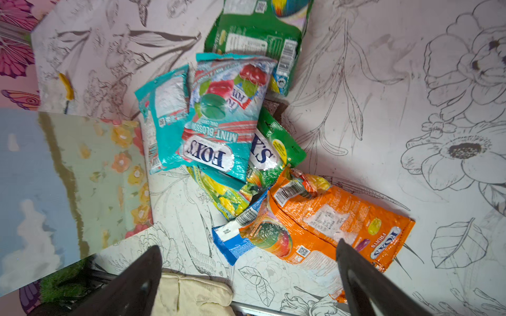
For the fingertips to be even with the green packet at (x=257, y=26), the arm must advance 20 cm.
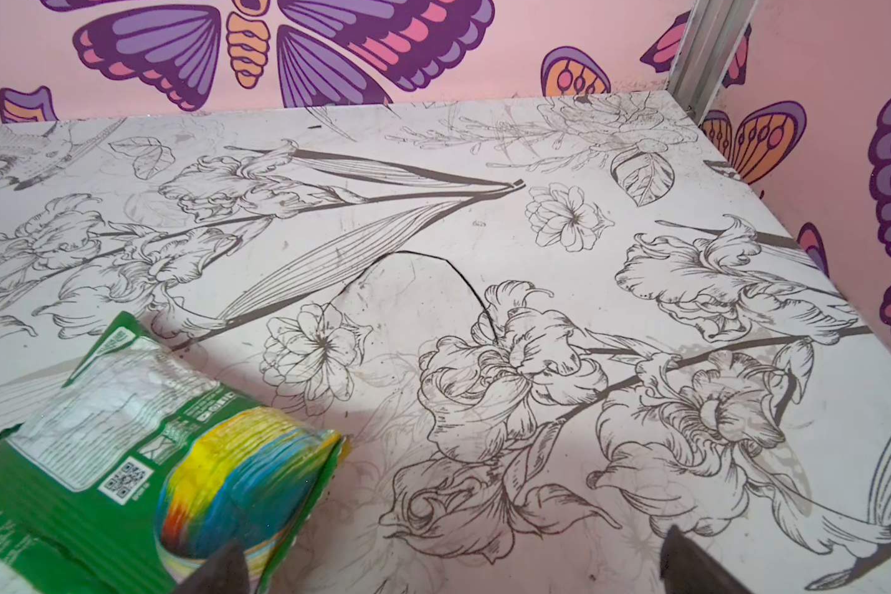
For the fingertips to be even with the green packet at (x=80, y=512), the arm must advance 3 cm.
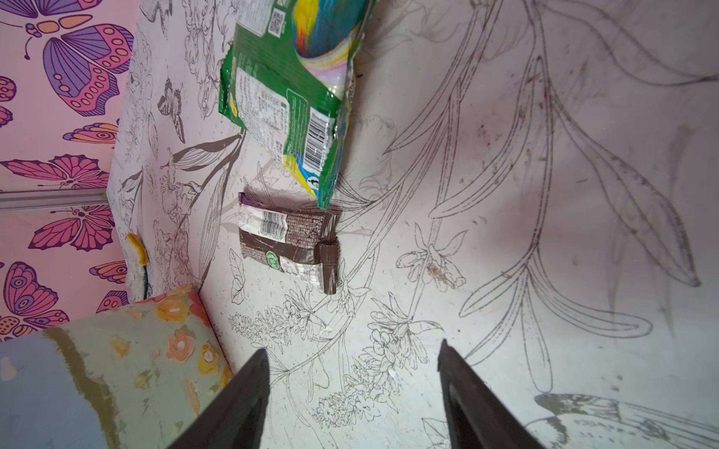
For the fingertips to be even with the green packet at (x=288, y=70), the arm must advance 10 cm.
